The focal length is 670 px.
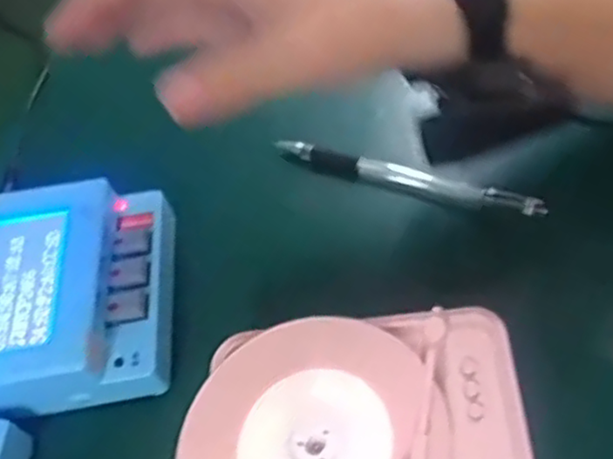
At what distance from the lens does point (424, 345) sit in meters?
0.276

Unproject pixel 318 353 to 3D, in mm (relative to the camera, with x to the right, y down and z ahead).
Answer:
(6, 51, 284)

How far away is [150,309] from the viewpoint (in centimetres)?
33.1

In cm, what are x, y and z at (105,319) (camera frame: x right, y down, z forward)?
(-8.9, 4.0, 32.9)

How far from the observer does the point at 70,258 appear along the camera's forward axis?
1.097 ft

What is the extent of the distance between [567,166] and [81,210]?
244 mm

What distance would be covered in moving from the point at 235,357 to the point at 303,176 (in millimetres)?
139

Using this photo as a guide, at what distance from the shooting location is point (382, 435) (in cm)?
26.2

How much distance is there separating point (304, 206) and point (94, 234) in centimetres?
11.4

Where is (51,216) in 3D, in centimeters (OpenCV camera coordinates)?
(-12.1, -0.7, 34.9)

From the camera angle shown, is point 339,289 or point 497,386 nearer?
point 497,386

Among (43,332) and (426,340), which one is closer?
(426,340)

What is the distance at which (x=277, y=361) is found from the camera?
11.25 inches

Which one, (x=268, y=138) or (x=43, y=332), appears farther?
(x=268, y=138)

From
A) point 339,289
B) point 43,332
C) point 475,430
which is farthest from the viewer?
point 339,289

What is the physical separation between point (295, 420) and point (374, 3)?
0.575ft

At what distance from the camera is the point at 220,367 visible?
0.946ft

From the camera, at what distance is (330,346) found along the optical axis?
0.936 ft

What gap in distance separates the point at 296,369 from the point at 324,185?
0.139 metres

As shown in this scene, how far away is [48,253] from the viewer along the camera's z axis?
339 millimetres

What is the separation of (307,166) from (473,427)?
0.188 metres

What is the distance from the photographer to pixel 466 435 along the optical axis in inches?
10.35

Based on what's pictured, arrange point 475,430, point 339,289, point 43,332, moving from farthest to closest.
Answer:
point 339,289 → point 43,332 → point 475,430
